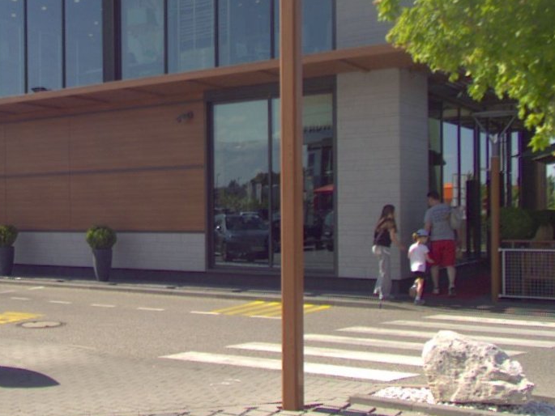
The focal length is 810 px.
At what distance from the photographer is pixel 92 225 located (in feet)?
58.5

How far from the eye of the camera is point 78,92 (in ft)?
52.4

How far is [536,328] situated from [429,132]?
551 cm

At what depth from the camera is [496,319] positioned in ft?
41.7

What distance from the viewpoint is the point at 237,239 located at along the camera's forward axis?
26119 mm

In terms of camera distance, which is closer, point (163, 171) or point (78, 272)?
point (163, 171)

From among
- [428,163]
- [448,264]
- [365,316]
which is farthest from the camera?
[428,163]

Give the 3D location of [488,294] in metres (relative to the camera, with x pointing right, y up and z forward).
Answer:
(3.48, -1.45, 15.25)

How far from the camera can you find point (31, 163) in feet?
61.3

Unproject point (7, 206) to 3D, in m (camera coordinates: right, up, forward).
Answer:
(-6.55, 0.04, 19.03)

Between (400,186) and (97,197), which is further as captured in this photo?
(97,197)

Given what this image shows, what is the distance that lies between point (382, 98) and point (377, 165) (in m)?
1.15

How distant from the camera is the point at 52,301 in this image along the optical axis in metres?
14.6

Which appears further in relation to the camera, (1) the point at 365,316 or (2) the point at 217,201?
(2) the point at 217,201

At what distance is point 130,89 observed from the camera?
1583 centimetres

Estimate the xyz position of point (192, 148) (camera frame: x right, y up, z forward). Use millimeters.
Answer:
(-1755, 1195, 16707)

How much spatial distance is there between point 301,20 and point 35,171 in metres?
13.4

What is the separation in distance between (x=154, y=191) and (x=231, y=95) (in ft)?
8.45

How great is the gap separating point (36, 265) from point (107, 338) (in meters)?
8.93

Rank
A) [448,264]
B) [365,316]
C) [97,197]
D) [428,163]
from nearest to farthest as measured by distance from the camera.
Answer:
1. [365,316]
2. [448,264]
3. [428,163]
4. [97,197]

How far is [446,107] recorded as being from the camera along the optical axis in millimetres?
21603

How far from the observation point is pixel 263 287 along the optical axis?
16087 millimetres

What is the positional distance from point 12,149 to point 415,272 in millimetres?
10156
